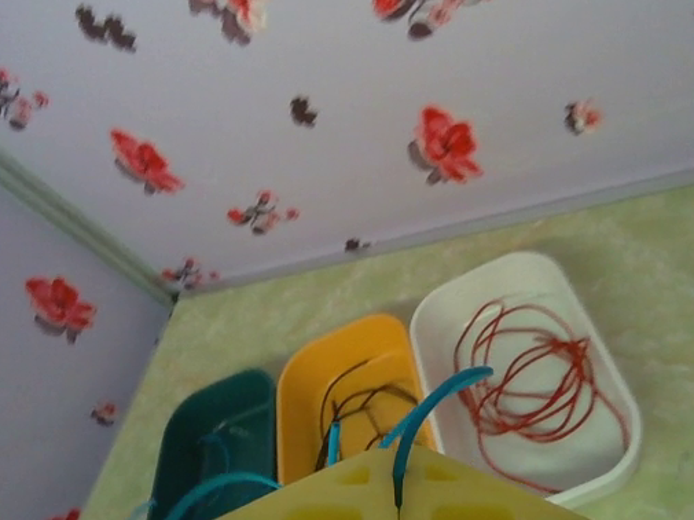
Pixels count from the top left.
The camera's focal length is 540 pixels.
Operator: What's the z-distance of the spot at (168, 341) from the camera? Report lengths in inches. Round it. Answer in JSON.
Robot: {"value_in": 35}
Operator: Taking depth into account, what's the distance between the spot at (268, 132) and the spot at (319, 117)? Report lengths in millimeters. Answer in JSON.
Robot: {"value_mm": 75}
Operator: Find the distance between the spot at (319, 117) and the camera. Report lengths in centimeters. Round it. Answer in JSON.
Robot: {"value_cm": 64}
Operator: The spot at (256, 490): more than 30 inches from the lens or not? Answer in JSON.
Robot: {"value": false}
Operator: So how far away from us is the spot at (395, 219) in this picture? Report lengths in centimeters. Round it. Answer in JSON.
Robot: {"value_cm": 75}
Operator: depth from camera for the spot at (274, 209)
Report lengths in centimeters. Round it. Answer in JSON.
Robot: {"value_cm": 79}
